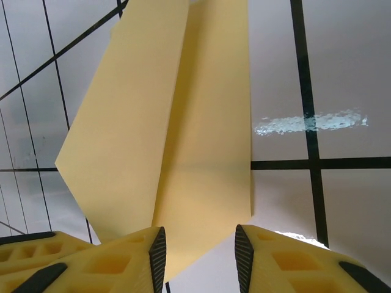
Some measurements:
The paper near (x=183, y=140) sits 5.5 centimeters from the gripper's fingertips.
